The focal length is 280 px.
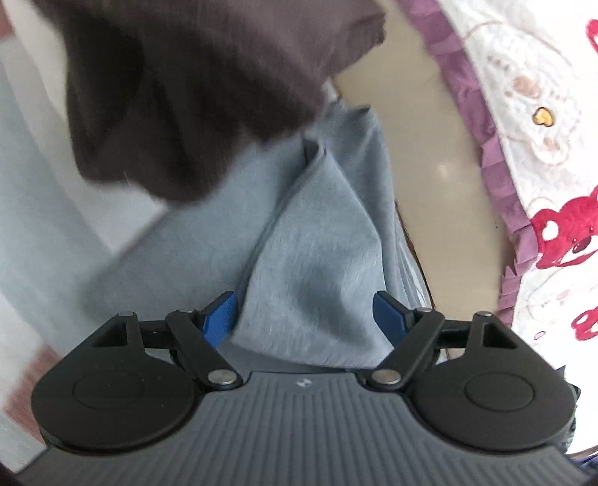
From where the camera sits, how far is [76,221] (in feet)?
0.436

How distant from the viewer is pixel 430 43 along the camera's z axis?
0.926 feet

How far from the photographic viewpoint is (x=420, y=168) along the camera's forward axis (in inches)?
16.43

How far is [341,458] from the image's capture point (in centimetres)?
4.1

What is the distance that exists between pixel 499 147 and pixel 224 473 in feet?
1.550

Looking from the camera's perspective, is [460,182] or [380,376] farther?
[460,182]

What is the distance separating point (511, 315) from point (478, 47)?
53.4 centimetres

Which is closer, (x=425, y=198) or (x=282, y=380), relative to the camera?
(x=282, y=380)

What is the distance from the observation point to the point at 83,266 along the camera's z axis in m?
0.134

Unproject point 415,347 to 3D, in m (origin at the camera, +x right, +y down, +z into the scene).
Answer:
(0.035, 0.030, 0.078)

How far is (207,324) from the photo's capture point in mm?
108

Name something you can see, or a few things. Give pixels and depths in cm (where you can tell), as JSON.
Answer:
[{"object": "grey garment", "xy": [318, 239]}, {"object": "purple-frilled quilt", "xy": [542, 150]}, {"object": "beige floor", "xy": [430, 150], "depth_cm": 39.1}]

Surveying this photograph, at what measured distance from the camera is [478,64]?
26.8 cm

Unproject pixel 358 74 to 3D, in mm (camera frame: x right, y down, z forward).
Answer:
(86, -269, 362)

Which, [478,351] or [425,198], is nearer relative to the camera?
[478,351]

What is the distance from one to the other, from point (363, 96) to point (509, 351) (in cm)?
41.9

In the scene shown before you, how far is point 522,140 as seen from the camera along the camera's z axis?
0.990 feet

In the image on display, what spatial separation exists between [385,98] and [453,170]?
6.21 inches
